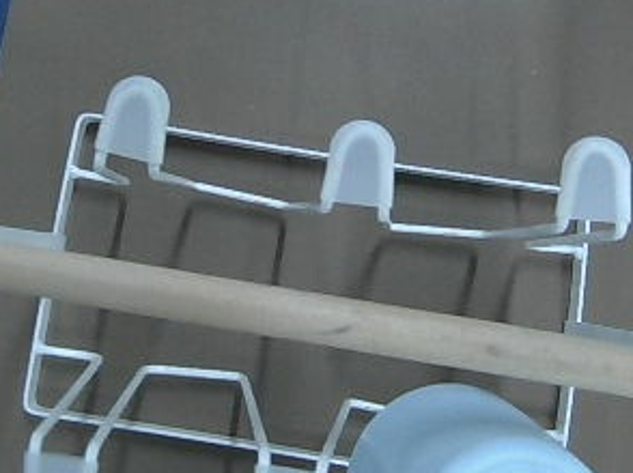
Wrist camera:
> Compute the depth of the spot at (324,314) in camera coordinates. (in cm) Return JSON.
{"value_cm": 26.9}
> Compute the depth of the spot at (414,220) in camera coordinates. (in cm) Return JSON.
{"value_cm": 44.5}
> Compute the depth of the spot at (229,222) in camera coordinates. (in cm) Return JSON.
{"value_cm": 44.3}
> Compute the depth of the spot at (321,160) in camera coordinates. (in cm) Return JSON.
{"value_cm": 44.3}
> Compute the depth of the spot at (106,246) in camera coordinates. (in cm) Return JSON.
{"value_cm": 44.1}
